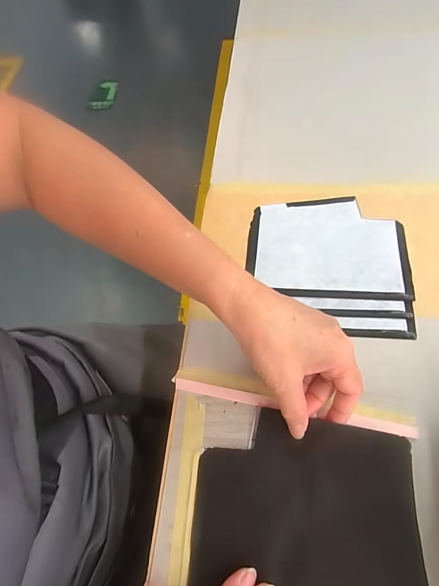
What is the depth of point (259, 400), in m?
0.28
